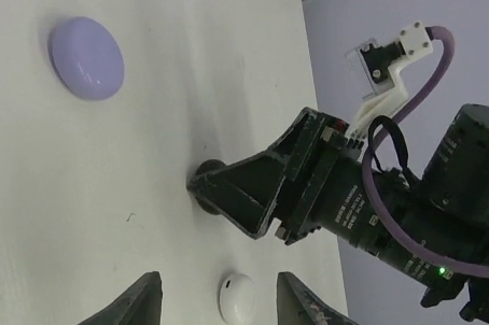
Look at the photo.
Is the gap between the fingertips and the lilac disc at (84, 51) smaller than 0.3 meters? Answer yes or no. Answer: yes
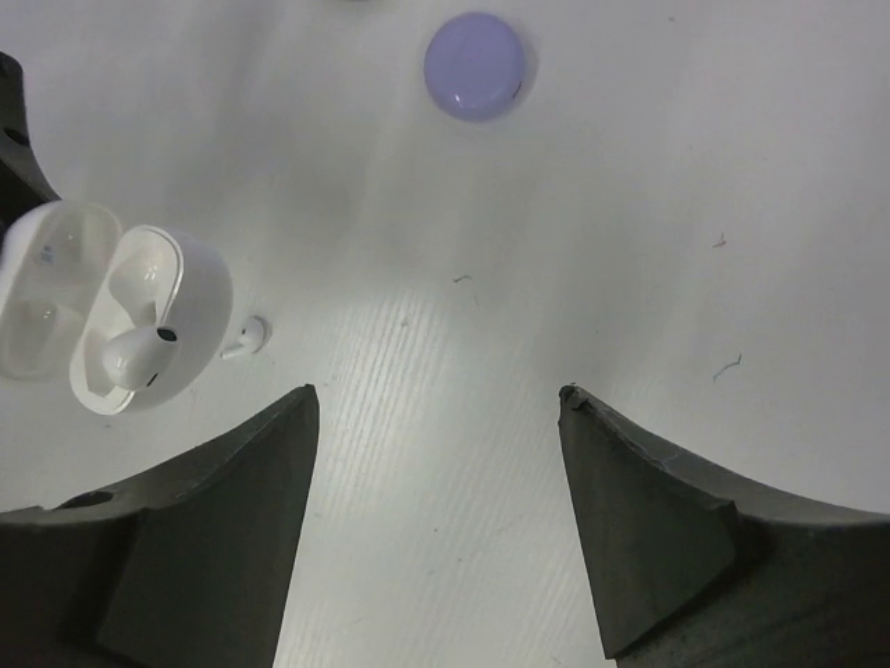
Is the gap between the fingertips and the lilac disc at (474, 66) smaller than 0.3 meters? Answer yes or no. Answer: yes
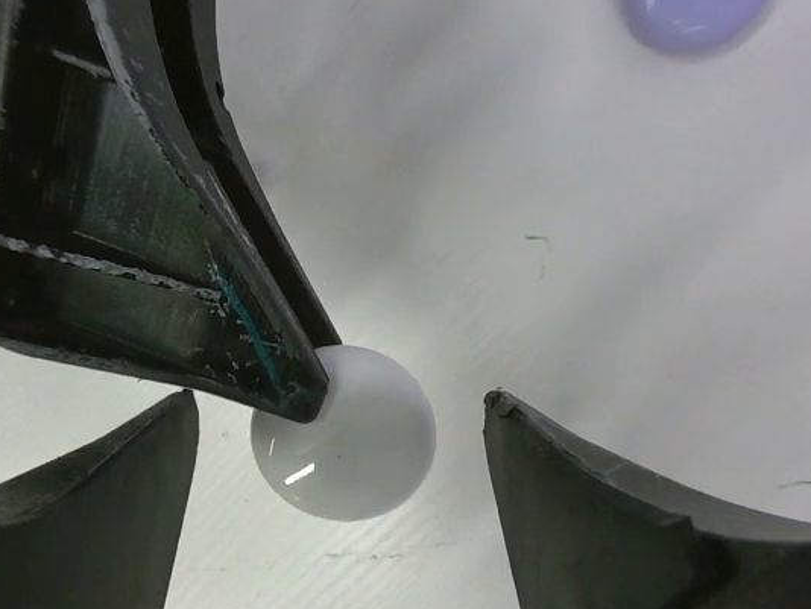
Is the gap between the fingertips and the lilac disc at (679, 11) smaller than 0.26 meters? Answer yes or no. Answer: yes
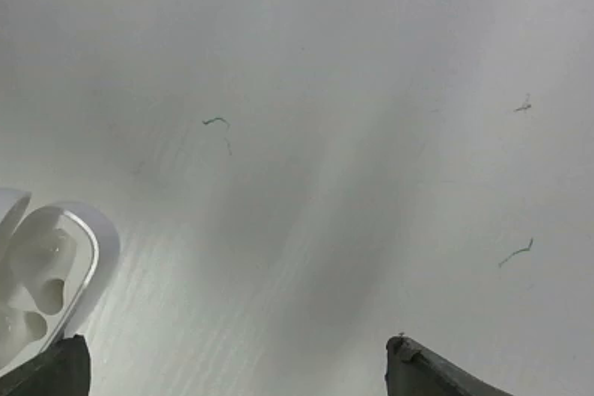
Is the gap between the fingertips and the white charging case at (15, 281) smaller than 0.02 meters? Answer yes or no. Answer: no
